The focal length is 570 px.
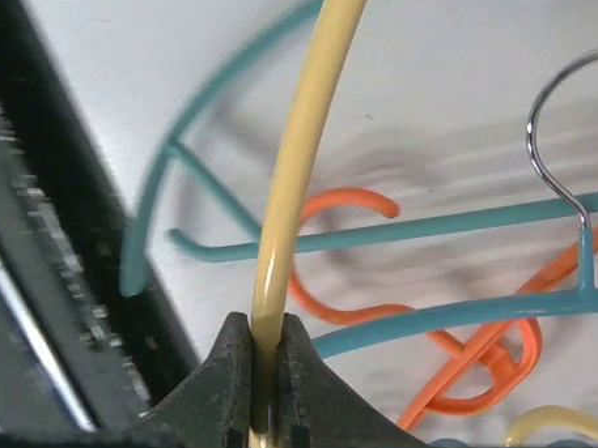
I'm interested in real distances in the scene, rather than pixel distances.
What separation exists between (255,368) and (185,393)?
0.055 ft

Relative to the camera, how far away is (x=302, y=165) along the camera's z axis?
0.108m

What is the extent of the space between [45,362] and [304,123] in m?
0.272

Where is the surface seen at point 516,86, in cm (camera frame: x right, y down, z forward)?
(7.7, -4.9, 20.7)

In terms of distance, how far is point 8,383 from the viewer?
32.5cm

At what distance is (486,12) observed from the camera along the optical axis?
20.2 cm

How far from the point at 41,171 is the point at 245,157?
0.109 metres

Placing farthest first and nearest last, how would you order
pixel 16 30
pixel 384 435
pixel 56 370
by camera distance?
pixel 56 370
pixel 16 30
pixel 384 435

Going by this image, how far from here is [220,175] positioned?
0.248m

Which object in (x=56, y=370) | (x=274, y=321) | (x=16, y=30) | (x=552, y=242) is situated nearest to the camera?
(x=274, y=321)

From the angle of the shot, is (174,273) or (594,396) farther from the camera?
(174,273)

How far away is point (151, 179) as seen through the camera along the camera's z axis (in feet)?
0.826

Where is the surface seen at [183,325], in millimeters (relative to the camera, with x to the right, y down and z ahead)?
(-60, 53, 287)

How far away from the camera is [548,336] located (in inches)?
9.22

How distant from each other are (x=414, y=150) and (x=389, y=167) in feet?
0.038

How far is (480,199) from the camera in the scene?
22.3 cm

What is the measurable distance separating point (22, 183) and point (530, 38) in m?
0.234

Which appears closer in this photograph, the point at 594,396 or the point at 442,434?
the point at 594,396

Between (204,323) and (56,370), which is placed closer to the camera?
(204,323)

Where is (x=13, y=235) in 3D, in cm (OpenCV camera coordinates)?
(-15.0, 0.6, 28.9)

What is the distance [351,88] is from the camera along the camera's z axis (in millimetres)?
222

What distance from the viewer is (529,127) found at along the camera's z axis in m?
0.209

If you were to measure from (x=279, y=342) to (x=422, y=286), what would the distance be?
0.137 metres
